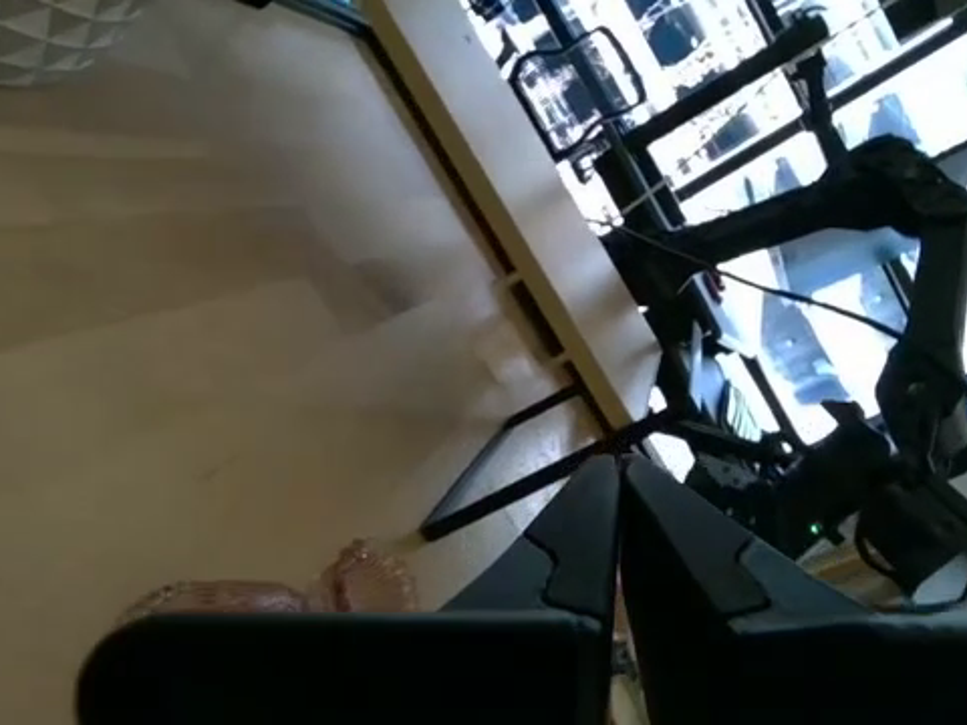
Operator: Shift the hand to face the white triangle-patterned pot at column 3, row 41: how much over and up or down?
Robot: I'd say 0.227 m left and 0.090 m up.
